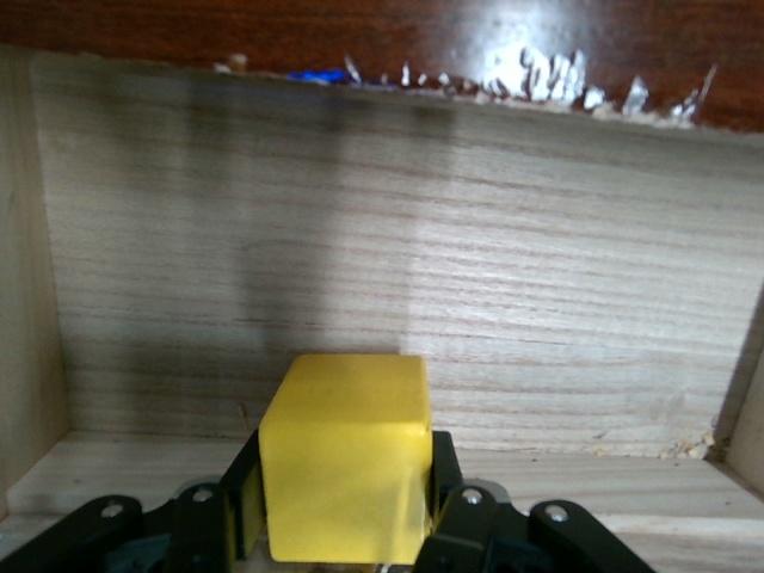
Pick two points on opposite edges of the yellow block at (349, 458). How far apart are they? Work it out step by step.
Actual size ≈ 4.9 cm
Edges: (260, 458), (431, 458)
Apparent size = 431 - 260 = 171 px
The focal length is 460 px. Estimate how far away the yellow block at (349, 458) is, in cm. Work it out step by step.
Distance = focal length · actual size / apparent size = 460 · 4.9 / 171 = 13.2 cm
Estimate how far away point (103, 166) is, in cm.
17.0
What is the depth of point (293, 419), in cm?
13.3
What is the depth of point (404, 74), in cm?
8.8
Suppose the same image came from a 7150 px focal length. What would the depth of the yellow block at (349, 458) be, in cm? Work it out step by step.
Distance = focal length · actual size / apparent size = 7150 · 4.9 / 171 = 204.9 cm
